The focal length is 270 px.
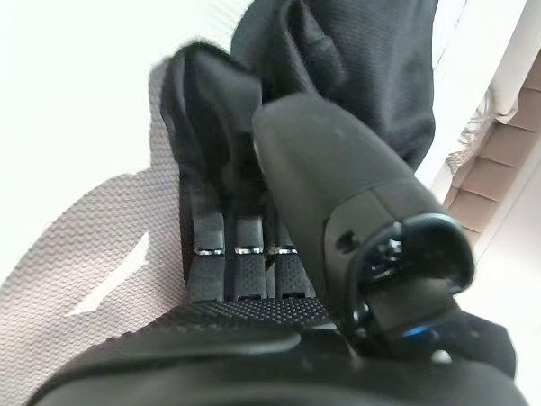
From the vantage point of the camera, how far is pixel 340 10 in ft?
0.438

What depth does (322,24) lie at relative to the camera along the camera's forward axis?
136 millimetres

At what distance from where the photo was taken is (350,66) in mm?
144

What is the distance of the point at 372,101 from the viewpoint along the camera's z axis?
151 mm

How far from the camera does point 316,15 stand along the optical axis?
0.441 feet

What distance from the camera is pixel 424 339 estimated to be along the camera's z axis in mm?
51

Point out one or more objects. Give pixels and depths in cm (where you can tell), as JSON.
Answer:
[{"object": "black garment", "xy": [363, 70], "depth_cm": 14.5}, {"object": "white bed", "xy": [66, 96]}]

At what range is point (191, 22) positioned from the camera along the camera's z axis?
0.427 ft
